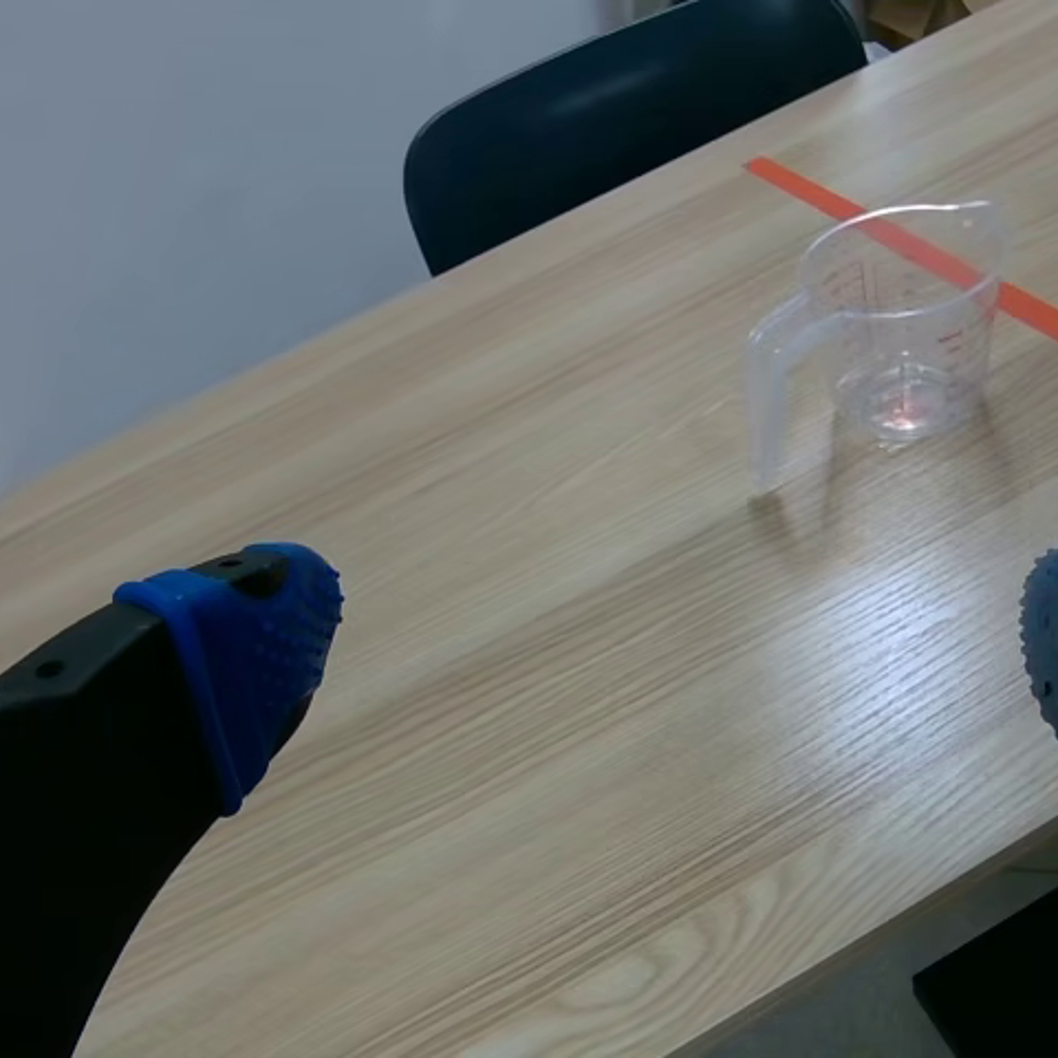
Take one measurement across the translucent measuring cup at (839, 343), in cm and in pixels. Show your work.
Physical size ≈ 11.1 cm
Edge pixels: (748, 375), (997, 291)
Size in the image = √((997 − 748)² + (375 − 291)²) = 263 px
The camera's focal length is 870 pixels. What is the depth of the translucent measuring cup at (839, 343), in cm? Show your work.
Depth = focal length × physical size / size in the image = 870 × 11.1 / 263 = 36.7 cm
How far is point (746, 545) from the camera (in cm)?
41.3
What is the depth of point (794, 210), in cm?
61.5
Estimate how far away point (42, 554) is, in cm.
58.6
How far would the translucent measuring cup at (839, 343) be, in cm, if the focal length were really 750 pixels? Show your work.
Depth = focal length × physical size / size in the image = 750 × 11.1 / 263 = 31.7 cm
